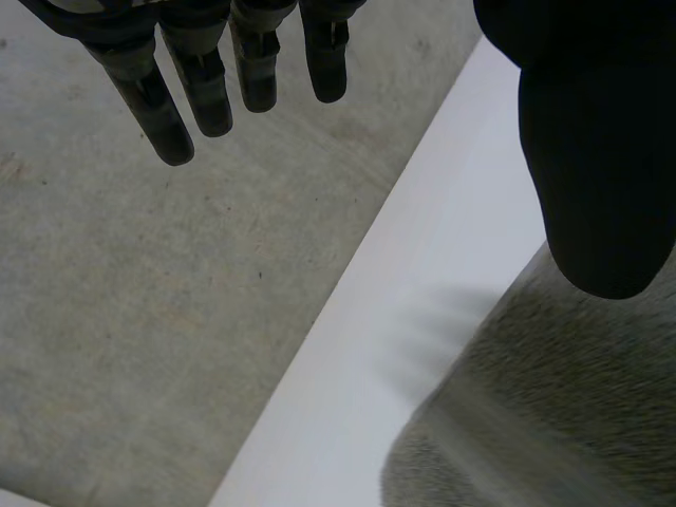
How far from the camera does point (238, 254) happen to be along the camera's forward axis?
554mm

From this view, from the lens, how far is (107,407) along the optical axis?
510mm

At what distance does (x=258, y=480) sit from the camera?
1.469ft

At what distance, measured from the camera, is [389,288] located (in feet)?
1.399

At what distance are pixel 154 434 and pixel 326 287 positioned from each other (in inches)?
11.52

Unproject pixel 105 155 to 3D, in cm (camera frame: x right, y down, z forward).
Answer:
(-28.6, -12.4, 50.3)

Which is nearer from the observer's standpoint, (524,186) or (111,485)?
(524,186)

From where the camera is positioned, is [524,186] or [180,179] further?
[180,179]

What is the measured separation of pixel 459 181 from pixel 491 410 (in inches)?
9.95

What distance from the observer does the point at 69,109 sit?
490 mm

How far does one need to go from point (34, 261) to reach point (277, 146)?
32.6 centimetres

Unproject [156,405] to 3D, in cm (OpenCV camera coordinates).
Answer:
(-23.3, 18.9, 52.7)

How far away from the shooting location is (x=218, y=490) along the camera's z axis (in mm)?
543

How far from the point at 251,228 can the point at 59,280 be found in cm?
23.6

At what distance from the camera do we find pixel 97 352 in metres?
0.505

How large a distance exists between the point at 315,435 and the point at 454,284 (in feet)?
0.639

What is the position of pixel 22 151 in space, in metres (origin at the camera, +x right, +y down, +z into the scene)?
(-0.367, -0.123, 0.477)

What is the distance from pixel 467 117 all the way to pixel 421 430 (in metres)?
0.382

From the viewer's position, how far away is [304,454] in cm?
38.5

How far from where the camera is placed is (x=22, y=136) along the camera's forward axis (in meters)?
0.477
